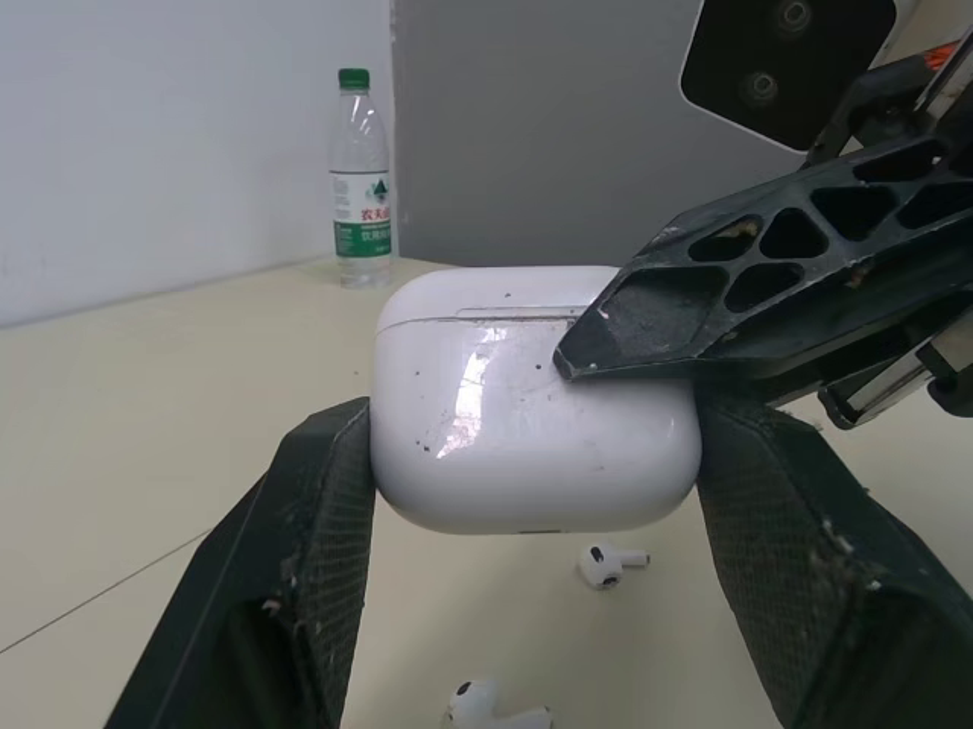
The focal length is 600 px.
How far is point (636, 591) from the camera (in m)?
0.232
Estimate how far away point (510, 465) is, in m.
0.085
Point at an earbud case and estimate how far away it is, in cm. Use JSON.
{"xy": [502, 410], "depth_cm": 8.8}
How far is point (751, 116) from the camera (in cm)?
13.7
